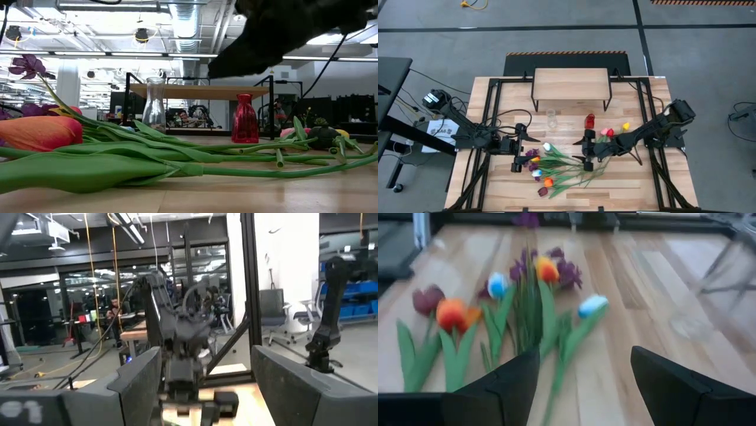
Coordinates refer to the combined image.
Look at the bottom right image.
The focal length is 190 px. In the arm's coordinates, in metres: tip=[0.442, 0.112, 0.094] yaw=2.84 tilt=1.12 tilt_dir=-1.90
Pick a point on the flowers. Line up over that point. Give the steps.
Flowers: at (525, 307)
Spot straight below the gripper: (570, 415)
Offset right in the picture ≈ -0.060 m
Offset up in the picture ≈ 0.124 m
Picture right, in the arm's axes = (cos(yaw), sin(yaw)) = (cos(2.84), sin(2.84)) = (-0.955, 0.297)
Picture up, in the arm's axes = (-sin(yaw), cos(yaw)) = (-0.297, -0.955)
Move = offset right × picture right + offset up × picture up = -0.060 × (-0.955, 0.297) + 0.124 × (-0.297, -0.955) = (0.020, -0.136) m
Target = tip + move = (0.442, 0.112) + (0.020, -0.136) = (0.462, -0.024) m
Distance to move = √(0.020² + (-0.136)²) = 0.137 m
Already lined up (within 0.02 m)? 0.137 ≥ 0.02, so no
